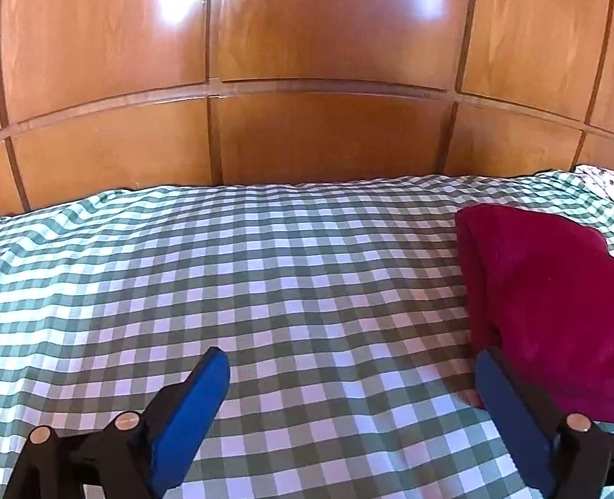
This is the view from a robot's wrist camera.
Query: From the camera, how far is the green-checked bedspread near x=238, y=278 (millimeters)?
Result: I'd estimate 315 mm.
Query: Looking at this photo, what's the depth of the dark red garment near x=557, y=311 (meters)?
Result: It's 0.193 m away.
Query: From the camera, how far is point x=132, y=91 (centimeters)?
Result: That's 42.8 cm.
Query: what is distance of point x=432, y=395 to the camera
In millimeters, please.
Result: 210 mm, roughly.
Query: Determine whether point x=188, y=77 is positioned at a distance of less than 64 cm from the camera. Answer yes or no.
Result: yes
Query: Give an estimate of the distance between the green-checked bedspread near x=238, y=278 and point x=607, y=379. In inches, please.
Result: ~12.3 in
